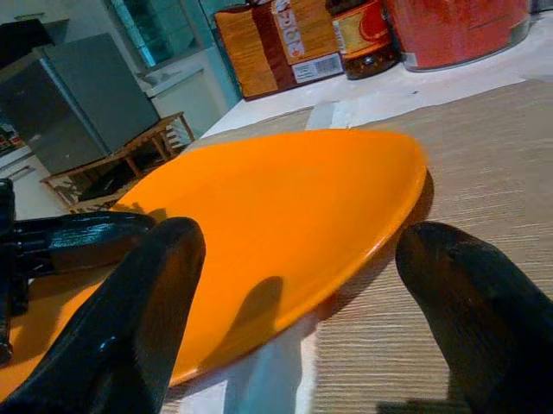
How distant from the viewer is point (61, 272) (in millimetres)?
194

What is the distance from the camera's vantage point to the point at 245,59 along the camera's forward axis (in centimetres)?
49.1

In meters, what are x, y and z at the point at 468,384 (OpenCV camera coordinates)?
(0.041, 0.039, 0.072)

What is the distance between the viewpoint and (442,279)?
77mm

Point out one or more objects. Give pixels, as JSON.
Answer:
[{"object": "plate", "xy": [260, 223]}]

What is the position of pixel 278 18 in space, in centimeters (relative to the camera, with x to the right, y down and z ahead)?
(0.3, -23.7, 43.9)

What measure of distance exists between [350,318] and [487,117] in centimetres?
16.1

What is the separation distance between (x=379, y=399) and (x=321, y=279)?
4.3 centimetres

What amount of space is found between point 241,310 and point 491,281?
95 millimetres

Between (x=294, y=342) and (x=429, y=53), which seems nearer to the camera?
(x=294, y=342)

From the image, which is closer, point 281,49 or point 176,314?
point 176,314

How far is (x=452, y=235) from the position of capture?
82 millimetres

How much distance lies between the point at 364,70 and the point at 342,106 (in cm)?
8.7

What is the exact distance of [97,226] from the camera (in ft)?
0.655

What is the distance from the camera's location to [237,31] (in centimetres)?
47.1

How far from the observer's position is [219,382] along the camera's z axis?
12.0 cm

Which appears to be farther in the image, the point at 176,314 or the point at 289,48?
the point at 289,48

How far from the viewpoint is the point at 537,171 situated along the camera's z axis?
148mm
